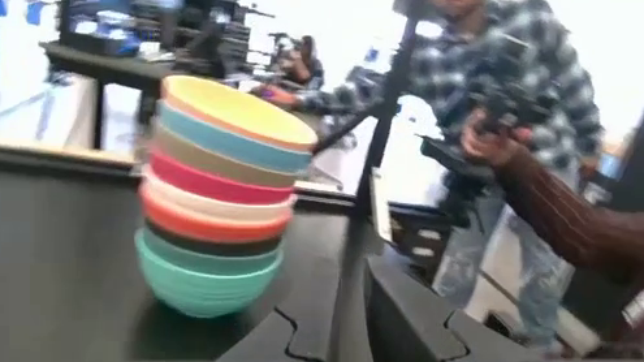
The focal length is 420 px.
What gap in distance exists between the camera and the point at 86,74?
1.203 metres

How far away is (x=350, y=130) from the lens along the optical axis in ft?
2.634

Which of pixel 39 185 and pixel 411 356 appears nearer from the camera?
pixel 411 356

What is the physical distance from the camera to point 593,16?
252.3 centimetres

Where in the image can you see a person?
(556, 81)

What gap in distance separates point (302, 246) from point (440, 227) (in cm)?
41.6

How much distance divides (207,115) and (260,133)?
45 millimetres

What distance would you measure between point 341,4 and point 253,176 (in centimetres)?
258.3

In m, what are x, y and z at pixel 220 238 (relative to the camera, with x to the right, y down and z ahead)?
(-0.091, 0.052, 0.374)

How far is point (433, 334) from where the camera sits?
65 mm

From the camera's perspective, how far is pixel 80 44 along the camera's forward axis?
1.163 metres

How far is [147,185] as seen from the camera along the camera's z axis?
0.387 meters

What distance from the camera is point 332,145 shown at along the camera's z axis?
0.799 meters

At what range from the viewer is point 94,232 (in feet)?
1.675

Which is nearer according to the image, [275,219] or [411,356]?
[411,356]

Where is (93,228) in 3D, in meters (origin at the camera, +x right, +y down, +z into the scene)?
(-0.288, 0.060, 0.519)

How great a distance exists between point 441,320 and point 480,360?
13mm

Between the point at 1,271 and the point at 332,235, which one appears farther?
the point at 332,235
